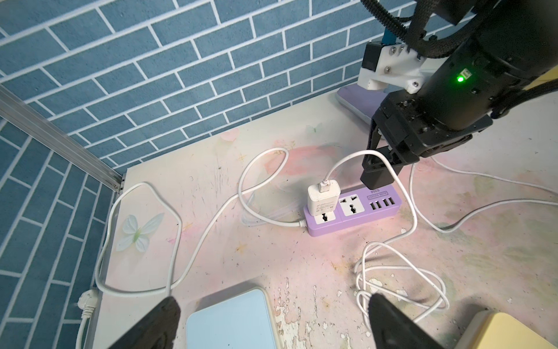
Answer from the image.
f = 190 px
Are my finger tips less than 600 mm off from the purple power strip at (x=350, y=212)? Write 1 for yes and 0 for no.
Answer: 1
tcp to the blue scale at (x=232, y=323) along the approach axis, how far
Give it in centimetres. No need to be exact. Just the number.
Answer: 11
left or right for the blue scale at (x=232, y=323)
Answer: left
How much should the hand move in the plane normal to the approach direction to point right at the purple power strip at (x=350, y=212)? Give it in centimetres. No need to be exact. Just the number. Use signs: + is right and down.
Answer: (13, 10)
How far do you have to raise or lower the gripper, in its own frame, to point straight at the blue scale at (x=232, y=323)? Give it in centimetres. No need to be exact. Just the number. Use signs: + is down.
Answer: 20
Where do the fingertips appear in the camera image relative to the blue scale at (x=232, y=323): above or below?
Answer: above
